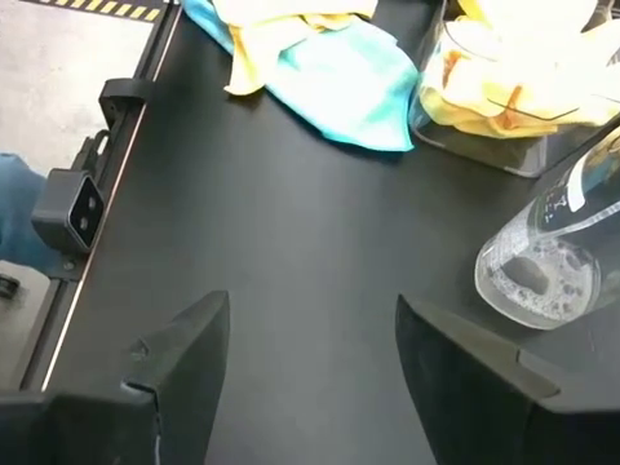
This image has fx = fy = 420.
[request] For this image, determine the depth of the spot at column 260, row 231. (Unit: centimeters) Number only.
[reply] 34
[request] Assess if the spot at column 308, row 247 is at a larger distance from the camera than the spot at column 94, row 74. Return a boolean.
[reply] false
[request] Depth of the spot at column 109, row 230 from the viewer (centimeters)? Number only.
[reply] 31
[request] What's the camera depth reading for the spot at column 544, row 342 (centimeters)? Number only.
[reply] 34
[request] Please tell me the depth of the spot at column 21, row 341 as seen from the camera. (Unit: centimeters) Number only.
[reply] 98
